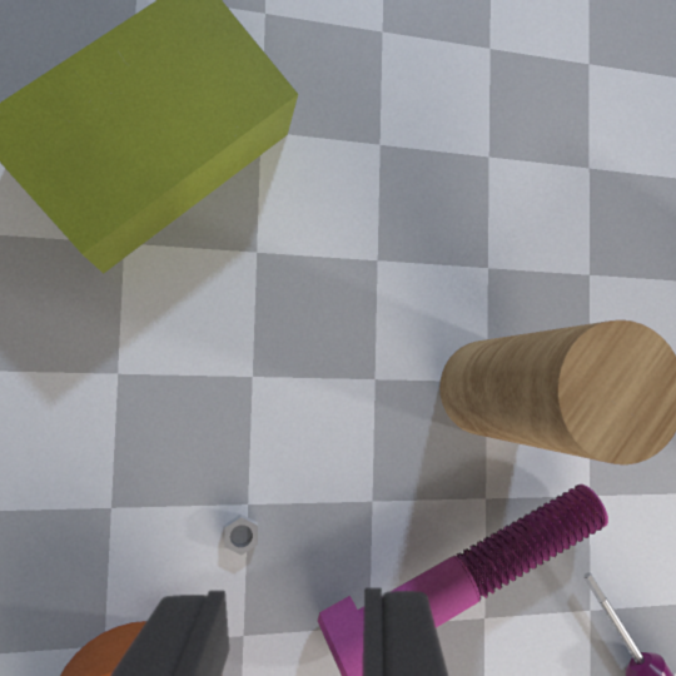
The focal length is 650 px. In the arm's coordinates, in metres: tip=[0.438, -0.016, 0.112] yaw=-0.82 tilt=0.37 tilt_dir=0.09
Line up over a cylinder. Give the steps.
Cylinder: pixel (570, 391)
Where the gripper would land: (250, 471)
Offset right in the image ≈ 0.064 m
Offset up in the image ≈ 0.025 m
Image right, in the arm's axes = (cos(yaw), sin(yaw)) = (cos(-0.82), sin(-0.82)) = (0.682, -0.731)
Image up, in the arm's axes = (-sin(yaw), cos(yaw)) = (0.731, 0.682)
Move = offset right * image right + offset up * image up = 0.064 * (0.682, -0.731) + 0.025 * (0.731, 0.682) = (0.062, -0.030) m
Goal = tip + move = (0.438, -0.016) + (0.062, -0.030) = (0.500, -0.046) m
Distance to move = sqrt(0.062^2 + (-0.030)^2) = 0.069 m
Already lined up (within 0.02 m)? 0.069 >= 0.02, so no
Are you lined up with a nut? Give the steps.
Nut: pixel (240, 546)
Where the gripper would land: (250, 471)
Offset right in the image ≈ -0.004 m
Offset up in the image ≈ -0.021 m
Image right, in the arm's axes = (cos(yaw), sin(yaw)) = (cos(-0.82), sin(-0.82)) = (0.682, -0.731)
Image up, in the arm's axes = (-sin(yaw), cos(yaw)) = (0.731, 0.682)
Move = offset right * image right + offset up * image up = -0.004 * (0.682, -0.731) + (-0.021) * (0.731, 0.682) = (-0.018, -0.011) m
Goal = tip + move = (0.438, -0.016) + (-0.018, -0.011) = (0.420, -0.027) m
Distance to move = sqrt((-0.018)^2 + (-0.011)^2) = 0.021 m
Lined up (within 0.02 m)? 0.021 >= 0.02, so no
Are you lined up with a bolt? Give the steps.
Bolt: pixel (476, 568)
Where the gripper would land: (250, 471)
Offset right in the image ≈ 0.066 m
Offset up in the image ≈ -0.030 m
Image right, in the arm's axes = (cos(yaw), sin(yaw)) = (cos(-0.82), sin(-0.82)) = (0.682, -0.731)
Image up, in the arm's axes = (-sin(yaw), cos(yaw)) = (0.731, 0.682)
Move = offset right * image right + offset up * image up = 0.066 * (0.682, -0.731) + (-0.030) * (0.731, 0.682) = (0.023, -0.069) m
Goal = tip + move = (0.438, -0.016) + (0.023, -0.069) = (0.461, -0.085) m
Distance to move = sqrt(0.023^2 + (-0.069)^2) = 0.073 m
Lined up (within 0.02 m)? 0.073 >= 0.02, so no
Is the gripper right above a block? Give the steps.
Block: pixel (140, 124)
Where the gripper would land: (250, 471)
Offset right in the image ≈ -0.030 m
Offset up in the image ≈ 0.094 m
Image right, in the arm's axes = (cos(yaw), sin(yaw)) = (cos(-0.82), sin(-0.82)) = (0.682, -0.731)
Image up, in the arm's axes = (-sin(yaw), cos(yaw)) = (0.731, 0.682)
Move = offset right * image right + offset up * image up = -0.030 * (0.682, -0.731) + 0.094 * (0.731, 0.682) = (0.048, 0.086) m
Goal = tip + move = (0.438, -0.016) + (0.048, 0.086) = (0.486, 0.070) m
Distance to move = sqrt(0.048^2 + 0.086^2) = 0.098 m
Lined up (within 0.02 m)? 0.098 >= 0.02, so no
